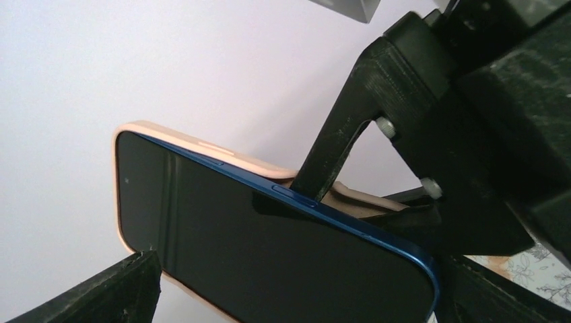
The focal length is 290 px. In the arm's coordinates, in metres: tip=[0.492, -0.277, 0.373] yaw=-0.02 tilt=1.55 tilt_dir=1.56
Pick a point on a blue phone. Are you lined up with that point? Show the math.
Blue phone: pixel (284, 262)
Where the gripper would land, going straight down: (321, 302)
Offset right in the image ≈ -0.007 m
Offset up in the image ≈ 0.011 m
Image right, in the arm's axes = (cos(yaw), sin(yaw)) = (cos(-0.02), sin(-0.02)) = (1.000, -0.020)
Image up, in the arm's axes = (-sin(yaw), cos(yaw)) = (0.020, 1.000)
Move = offset right × image right + offset up × image up = -0.007 × (1.000, -0.020) + 0.011 × (0.020, 1.000) = (-0.007, 0.011) m
New position = tip + move = (0.492, -0.277) + (-0.007, 0.011) = (0.485, -0.266) m
Length of the move = √((-0.007)² + 0.011²) = 0.013 m
Lined up (within 0.02 m)? 0.013 < 0.02, so yes
